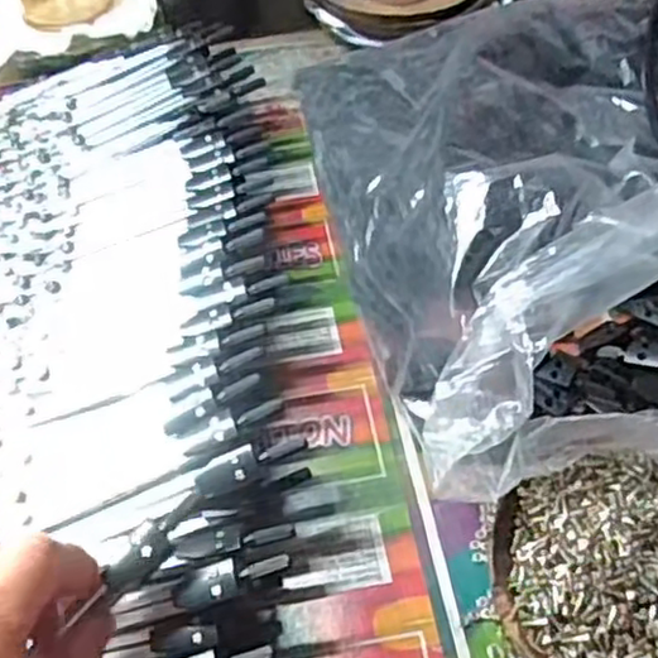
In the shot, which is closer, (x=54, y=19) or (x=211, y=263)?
(x=211, y=263)

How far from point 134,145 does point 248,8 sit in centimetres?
19.3

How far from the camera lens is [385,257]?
0.357m

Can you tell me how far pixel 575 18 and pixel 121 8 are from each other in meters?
0.299

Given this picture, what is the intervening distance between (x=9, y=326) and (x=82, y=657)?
0.193 metres

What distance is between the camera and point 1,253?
43.4 centimetres

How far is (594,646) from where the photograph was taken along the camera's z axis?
0.273 m

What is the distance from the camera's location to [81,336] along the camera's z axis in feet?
1.200

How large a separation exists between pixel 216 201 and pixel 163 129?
0.078 meters

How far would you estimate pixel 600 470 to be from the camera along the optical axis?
1.036 ft

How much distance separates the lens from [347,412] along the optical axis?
36.3 cm

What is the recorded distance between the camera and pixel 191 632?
0.931ft

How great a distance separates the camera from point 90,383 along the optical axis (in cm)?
34.7

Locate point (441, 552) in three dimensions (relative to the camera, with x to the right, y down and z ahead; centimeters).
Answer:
(4.3, 8.5, 31.7)

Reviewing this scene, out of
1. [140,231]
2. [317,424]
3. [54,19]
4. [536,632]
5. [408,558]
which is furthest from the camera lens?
[54,19]

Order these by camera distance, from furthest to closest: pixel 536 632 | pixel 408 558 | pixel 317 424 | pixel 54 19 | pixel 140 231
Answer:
pixel 54 19
pixel 140 231
pixel 317 424
pixel 408 558
pixel 536 632

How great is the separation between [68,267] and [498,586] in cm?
24.3

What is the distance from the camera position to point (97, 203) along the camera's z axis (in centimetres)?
42.6

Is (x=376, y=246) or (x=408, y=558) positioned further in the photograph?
(x=376, y=246)

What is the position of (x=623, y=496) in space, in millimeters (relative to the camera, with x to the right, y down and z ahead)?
(106, 61, 299)

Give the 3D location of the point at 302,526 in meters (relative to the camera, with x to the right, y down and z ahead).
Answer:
(-0.010, 0.077, 0.327)

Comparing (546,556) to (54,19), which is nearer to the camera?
(546,556)

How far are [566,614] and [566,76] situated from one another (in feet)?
0.901
